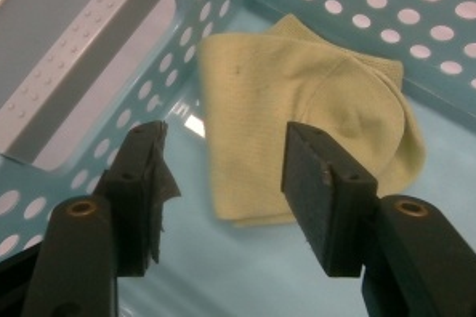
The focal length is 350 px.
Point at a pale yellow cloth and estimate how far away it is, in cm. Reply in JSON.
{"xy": [281, 77], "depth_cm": 15.7}
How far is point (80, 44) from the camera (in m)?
0.103
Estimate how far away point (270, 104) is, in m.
0.153
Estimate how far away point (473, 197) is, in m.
0.163
